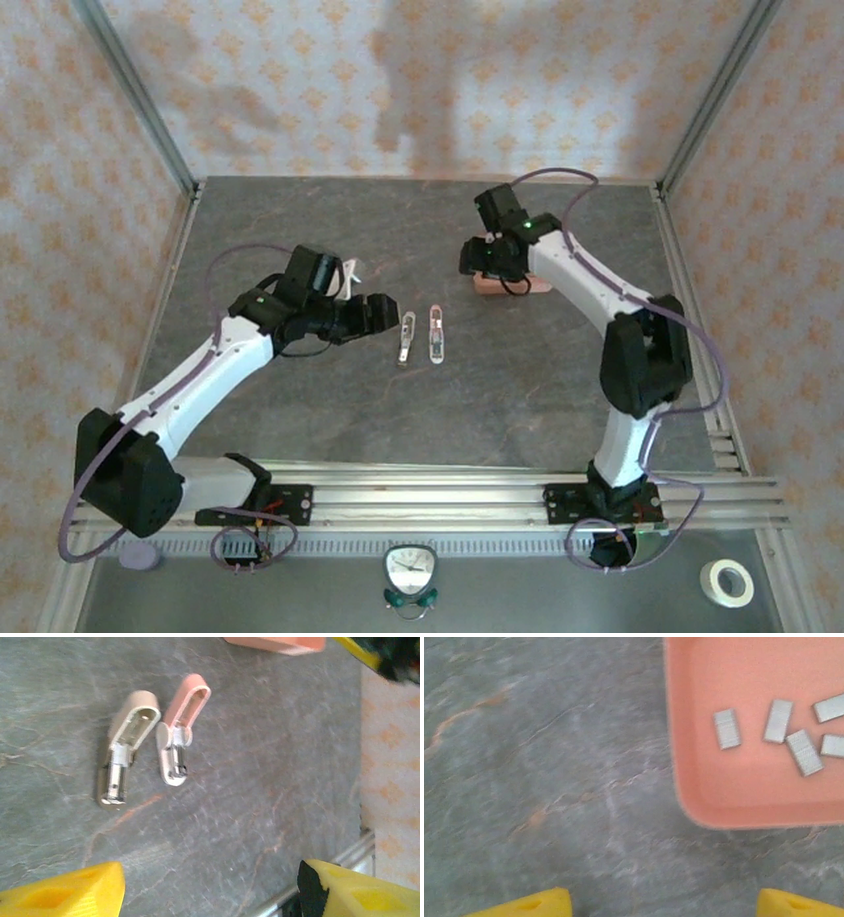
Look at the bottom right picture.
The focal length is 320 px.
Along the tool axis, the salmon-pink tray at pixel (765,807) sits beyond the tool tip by 10.6 cm.
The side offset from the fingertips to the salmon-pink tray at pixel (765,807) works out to 6.5 cm right.
